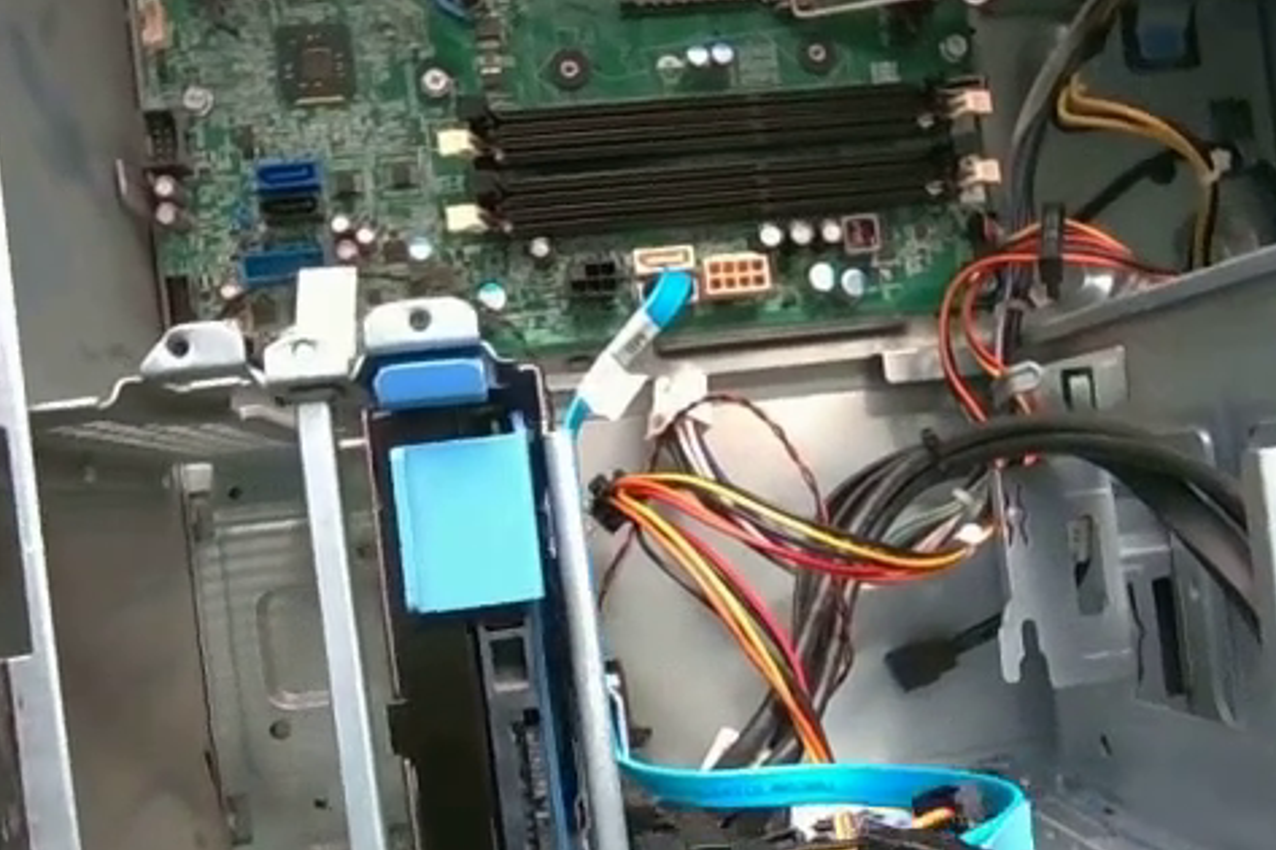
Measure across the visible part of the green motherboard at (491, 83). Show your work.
Actual size ≈ 22.8 cm
Edge pixels: (141, 83), (945, 83)
Size in pixels = 945 - 141 = 804 px
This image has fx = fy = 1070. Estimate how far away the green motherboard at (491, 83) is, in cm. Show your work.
Depth = focal length * actual size / size in pixels = 1070 * 22.8 / 804 = 30.3 cm
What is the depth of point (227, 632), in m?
0.308
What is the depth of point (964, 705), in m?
0.337
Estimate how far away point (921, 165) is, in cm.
31.7
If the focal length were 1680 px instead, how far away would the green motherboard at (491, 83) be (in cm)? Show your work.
Depth = focal length * actual size / size in pixels = 1680 * 22.8 / 804 = 47.6 cm
